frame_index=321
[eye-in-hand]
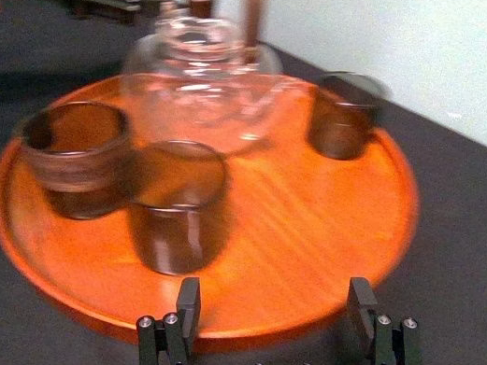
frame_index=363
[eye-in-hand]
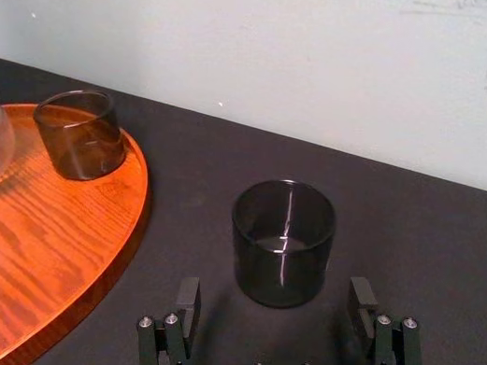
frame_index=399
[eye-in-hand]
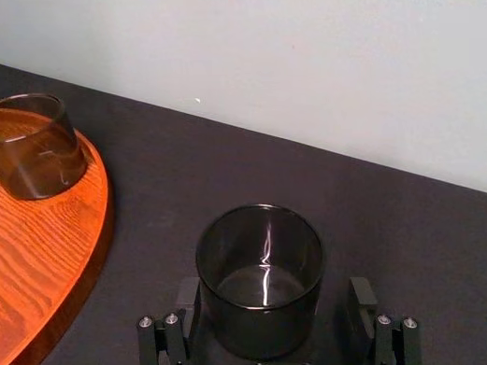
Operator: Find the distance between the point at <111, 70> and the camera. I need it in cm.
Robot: 43.9
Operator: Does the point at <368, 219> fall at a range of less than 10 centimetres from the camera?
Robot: nope
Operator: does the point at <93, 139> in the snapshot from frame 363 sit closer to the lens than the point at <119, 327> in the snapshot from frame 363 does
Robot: nope
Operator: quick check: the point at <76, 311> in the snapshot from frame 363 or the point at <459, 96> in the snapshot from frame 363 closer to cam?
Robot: point at <76, 311> in the snapshot from frame 363
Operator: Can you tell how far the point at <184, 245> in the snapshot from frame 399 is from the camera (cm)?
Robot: 27.5
